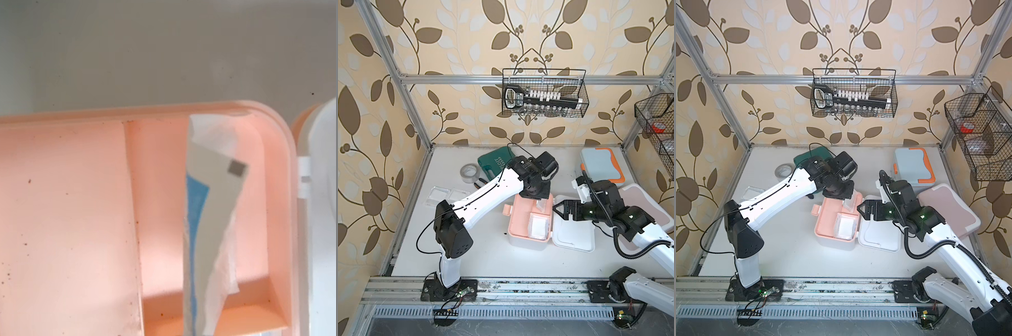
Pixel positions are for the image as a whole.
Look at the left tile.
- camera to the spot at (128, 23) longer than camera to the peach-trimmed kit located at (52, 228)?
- Yes
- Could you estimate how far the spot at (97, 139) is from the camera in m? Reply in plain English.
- The depth is 0.169 m.
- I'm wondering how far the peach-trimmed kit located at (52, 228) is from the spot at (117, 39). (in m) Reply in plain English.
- About 0.149 m, straight-line.
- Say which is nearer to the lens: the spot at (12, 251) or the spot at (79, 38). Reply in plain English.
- The spot at (12, 251), by the look of it.
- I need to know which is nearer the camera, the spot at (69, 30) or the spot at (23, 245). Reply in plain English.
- The closer one is the spot at (23, 245).
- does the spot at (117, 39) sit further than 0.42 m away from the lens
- No
